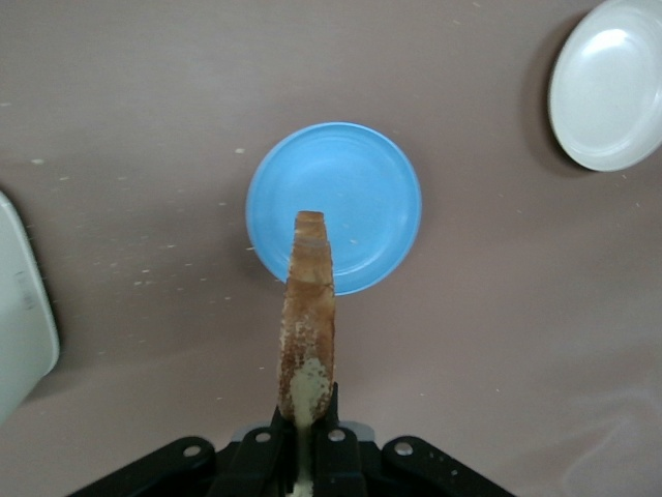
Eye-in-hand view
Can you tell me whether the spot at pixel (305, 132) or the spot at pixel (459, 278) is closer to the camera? spot at pixel (305, 132)
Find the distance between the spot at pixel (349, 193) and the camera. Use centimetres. 46.8
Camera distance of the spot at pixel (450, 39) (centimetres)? 44.5
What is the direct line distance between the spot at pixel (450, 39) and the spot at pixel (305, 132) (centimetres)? 19.6
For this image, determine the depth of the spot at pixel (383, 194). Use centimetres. 47.6
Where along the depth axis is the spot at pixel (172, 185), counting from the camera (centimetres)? 42.8
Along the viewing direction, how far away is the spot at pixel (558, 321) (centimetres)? 60.3
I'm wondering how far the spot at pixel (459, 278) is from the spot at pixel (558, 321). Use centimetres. 19.2
